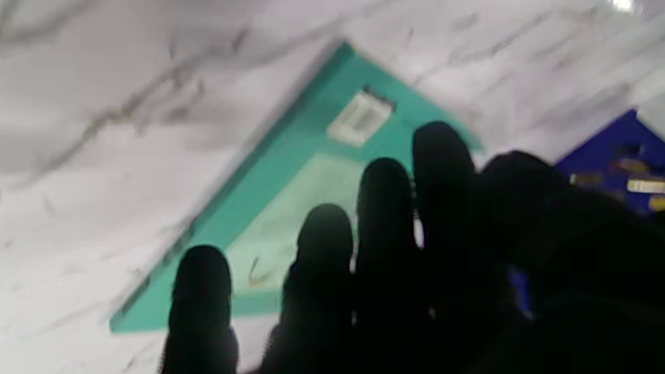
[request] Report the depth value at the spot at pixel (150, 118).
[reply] 14.3 centimetres
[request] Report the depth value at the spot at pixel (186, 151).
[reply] 16.4 centimetres
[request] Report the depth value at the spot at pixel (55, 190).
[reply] 14.1 centimetres
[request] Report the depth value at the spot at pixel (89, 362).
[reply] 23.6 centimetres
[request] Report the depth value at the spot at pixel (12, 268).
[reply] 15.5 centimetres
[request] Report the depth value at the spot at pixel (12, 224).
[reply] 14.1 centimetres
